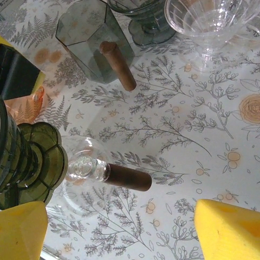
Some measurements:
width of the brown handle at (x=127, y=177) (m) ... 0.02
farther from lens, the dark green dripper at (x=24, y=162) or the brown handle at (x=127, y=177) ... brown handle
